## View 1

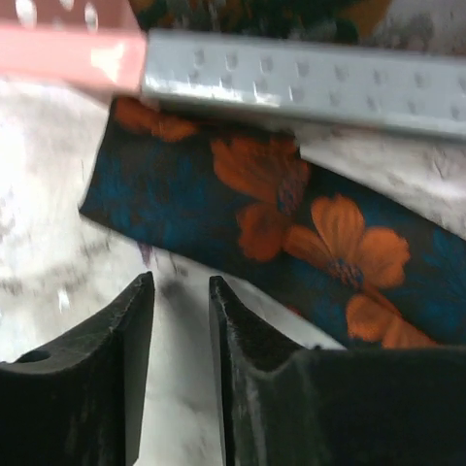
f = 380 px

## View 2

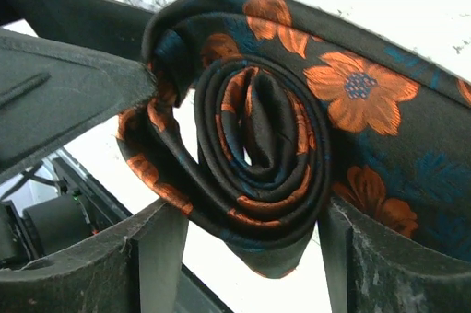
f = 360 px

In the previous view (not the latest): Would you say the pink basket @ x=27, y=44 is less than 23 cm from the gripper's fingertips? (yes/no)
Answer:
yes
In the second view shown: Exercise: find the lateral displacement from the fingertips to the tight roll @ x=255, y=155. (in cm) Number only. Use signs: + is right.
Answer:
0.2
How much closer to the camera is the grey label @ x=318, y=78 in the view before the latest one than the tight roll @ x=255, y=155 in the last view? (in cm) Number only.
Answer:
7.0
